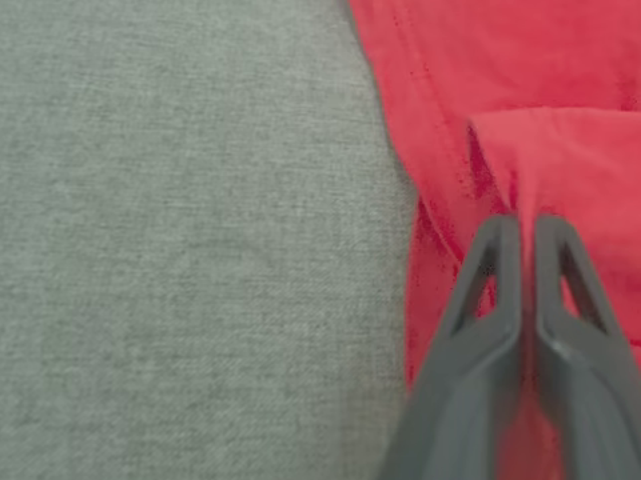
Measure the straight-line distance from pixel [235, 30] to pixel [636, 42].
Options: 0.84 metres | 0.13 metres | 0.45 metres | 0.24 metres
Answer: 0.13 metres
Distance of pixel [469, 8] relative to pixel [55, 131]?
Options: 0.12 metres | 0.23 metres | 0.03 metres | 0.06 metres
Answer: 0.12 metres
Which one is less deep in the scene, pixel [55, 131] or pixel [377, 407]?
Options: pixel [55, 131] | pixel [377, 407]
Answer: pixel [377, 407]
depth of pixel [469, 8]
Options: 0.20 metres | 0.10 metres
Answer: 0.20 metres
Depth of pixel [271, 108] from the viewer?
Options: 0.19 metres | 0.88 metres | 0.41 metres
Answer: 0.19 metres
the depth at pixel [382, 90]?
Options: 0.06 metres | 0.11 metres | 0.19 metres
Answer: 0.19 metres
